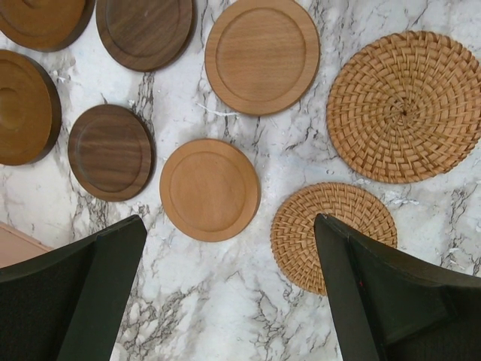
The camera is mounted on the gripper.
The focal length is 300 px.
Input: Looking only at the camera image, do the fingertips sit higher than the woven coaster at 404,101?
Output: No
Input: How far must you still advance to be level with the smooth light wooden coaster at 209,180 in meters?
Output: 0.082 m
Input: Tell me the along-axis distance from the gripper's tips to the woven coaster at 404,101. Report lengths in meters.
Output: 0.098 m
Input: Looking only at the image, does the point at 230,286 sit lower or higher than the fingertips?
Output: Lower
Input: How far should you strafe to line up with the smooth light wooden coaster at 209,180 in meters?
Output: Left 0.021 m
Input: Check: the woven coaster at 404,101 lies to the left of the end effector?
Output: No
